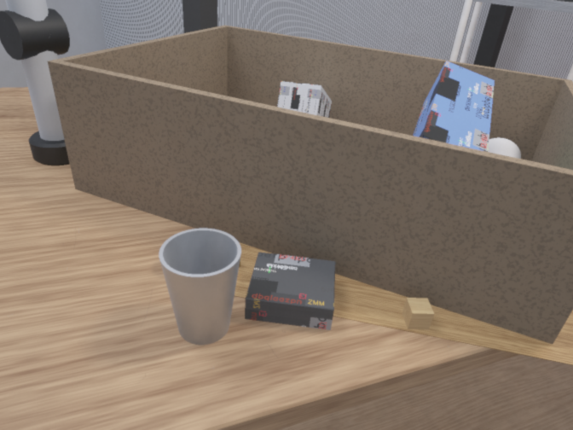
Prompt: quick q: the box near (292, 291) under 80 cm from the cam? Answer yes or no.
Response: Yes.

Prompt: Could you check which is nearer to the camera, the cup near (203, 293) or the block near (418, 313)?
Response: cup

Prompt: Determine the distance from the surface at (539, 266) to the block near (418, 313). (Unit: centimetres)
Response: 11.4

